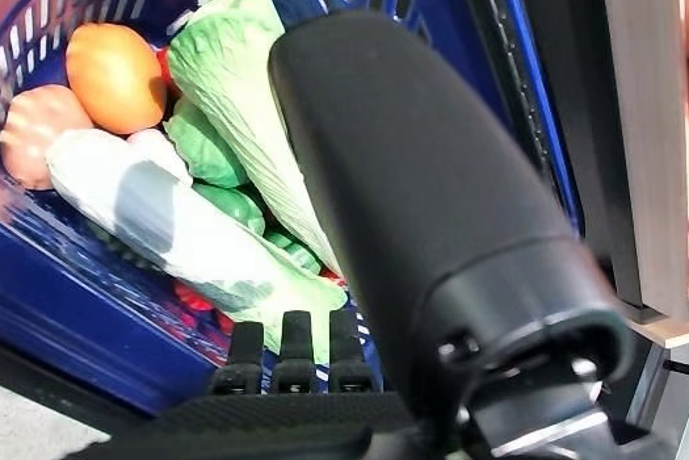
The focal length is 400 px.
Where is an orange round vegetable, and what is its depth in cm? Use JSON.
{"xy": [113, 70], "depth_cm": 30.4}
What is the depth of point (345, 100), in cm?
7.2
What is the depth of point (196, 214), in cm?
31.5
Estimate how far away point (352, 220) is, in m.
0.066
